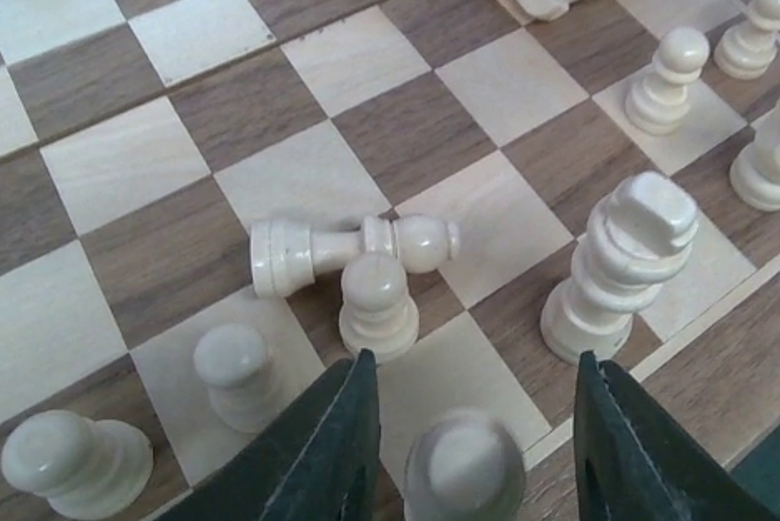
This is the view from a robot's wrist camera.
Q1. What distance along the pointing axis separates the jaws from the board near (303, 49) in cm?
A1. 9.8 centimetres in the pointing direction.

Q2. Tell the distance of the fingers tips to the pawn near (90, 466). (in cm)
A2. 6.2 centimetres.

Q3. what correction lines the end effector up with the board near (303, 49)? horizontal and vertical
(in cm)
A3. 4.8 centimetres left and 2.5 centimetres up to line up with the board near (303, 49).

